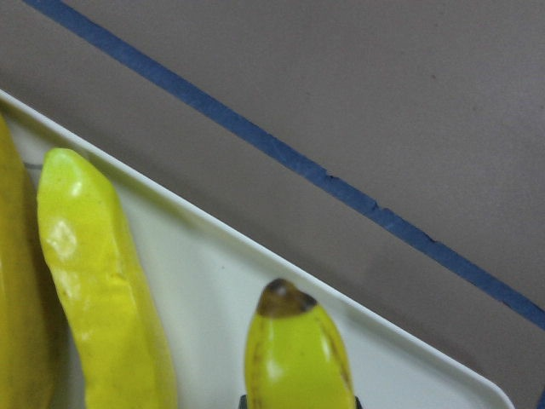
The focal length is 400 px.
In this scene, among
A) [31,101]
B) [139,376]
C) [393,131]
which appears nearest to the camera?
[139,376]

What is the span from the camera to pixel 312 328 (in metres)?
0.131

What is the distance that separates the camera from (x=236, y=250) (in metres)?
0.188

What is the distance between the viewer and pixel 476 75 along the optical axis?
21.6cm

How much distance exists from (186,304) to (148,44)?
0.126m

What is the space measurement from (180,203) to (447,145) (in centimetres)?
14.2

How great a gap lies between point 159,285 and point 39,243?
0.053 meters

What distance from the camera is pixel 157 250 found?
0.185 metres

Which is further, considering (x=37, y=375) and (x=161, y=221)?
(x=161, y=221)

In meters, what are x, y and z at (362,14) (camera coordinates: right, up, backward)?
(0.047, 0.102, -0.208)

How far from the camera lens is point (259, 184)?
19.5 cm

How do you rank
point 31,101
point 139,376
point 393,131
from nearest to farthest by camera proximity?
1. point 139,376
2. point 31,101
3. point 393,131

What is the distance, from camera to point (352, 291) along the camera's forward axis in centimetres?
19.9

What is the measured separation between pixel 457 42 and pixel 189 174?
161mm

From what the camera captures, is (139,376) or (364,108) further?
(364,108)

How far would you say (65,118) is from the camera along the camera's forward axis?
18.4cm

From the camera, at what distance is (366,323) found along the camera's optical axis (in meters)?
0.195

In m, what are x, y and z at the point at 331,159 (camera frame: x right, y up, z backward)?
(0.030, 0.024, -0.201)

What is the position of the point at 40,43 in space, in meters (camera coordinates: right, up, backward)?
(-0.108, 0.076, -0.184)

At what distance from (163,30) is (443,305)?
198 millimetres

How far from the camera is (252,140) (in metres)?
0.196

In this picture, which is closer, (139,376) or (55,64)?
(139,376)

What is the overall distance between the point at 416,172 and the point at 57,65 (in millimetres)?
184
